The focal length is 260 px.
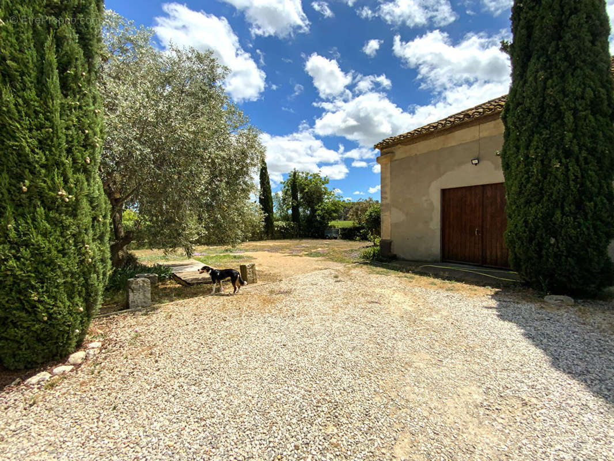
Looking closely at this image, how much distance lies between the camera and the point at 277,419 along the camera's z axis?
81.4 inches

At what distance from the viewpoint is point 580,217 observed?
15.2 feet

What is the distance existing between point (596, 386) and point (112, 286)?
7641 mm

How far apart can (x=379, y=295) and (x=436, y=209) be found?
15.4 feet

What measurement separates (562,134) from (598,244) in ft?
6.82

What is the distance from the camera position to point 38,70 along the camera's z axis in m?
2.61

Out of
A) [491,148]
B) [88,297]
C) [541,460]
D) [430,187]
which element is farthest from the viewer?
[430,187]

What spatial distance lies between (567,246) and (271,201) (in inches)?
795

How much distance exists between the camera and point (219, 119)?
19.3 feet

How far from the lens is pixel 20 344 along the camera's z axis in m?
2.61

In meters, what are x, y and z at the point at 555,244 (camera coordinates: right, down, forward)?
(4.66, 0.26, 4.86)

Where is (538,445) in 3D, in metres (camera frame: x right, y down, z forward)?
(1.58, 1.46, 1.76)

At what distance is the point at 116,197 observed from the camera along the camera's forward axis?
580 centimetres

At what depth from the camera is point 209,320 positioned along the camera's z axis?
4.14 metres

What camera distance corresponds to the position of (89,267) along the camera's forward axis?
9.66ft

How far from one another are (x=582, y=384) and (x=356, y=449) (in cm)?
228

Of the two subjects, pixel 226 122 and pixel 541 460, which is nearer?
pixel 541 460

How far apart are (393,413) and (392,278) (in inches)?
194

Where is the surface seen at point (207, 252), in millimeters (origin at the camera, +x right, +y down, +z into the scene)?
(-5611, 1220, 14609)

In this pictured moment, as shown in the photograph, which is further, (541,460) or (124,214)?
(124,214)

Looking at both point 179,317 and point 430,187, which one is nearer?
point 179,317

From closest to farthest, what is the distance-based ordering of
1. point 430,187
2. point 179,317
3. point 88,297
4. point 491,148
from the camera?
point 88,297 → point 179,317 → point 491,148 → point 430,187

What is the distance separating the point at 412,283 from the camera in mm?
6215
